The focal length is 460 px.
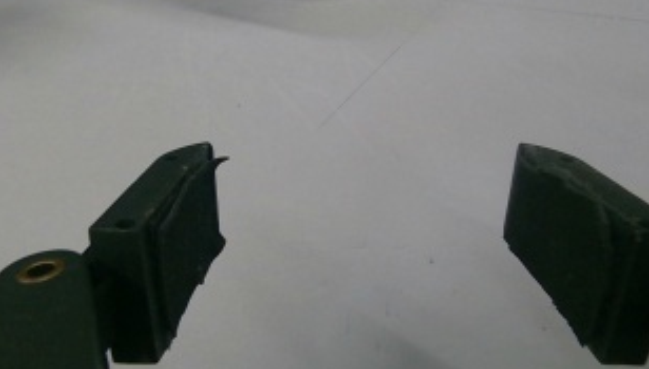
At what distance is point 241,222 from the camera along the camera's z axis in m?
0.177

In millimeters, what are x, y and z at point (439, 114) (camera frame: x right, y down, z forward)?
(50, -31, 199)

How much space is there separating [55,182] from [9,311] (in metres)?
0.182

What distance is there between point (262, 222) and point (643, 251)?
12.9cm

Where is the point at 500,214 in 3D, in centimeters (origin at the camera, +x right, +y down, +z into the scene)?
(6.0, 1.0, 15.7)

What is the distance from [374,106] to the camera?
8.35 inches

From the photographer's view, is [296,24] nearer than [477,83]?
No

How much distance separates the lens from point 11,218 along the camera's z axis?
204mm

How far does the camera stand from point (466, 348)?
0.423ft

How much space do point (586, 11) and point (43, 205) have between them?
28.4 centimetres

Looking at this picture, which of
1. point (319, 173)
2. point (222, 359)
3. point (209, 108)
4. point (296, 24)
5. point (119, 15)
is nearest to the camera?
point (222, 359)

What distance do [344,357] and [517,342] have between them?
0.048m

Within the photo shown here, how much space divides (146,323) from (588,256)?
7.2cm

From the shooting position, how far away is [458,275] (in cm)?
14.5

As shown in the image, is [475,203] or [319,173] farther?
[319,173]

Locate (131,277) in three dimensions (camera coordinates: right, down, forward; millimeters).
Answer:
(-29, 14, 69)

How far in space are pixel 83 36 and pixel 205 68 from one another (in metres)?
0.133

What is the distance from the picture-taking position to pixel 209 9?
0.325 meters

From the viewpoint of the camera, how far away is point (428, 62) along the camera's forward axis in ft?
0.752

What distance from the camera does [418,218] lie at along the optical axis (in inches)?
6.41

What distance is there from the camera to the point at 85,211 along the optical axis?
198mm

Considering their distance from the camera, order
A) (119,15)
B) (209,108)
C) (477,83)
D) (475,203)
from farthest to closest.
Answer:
(119,15), (209,108), (477,83), (475,203)
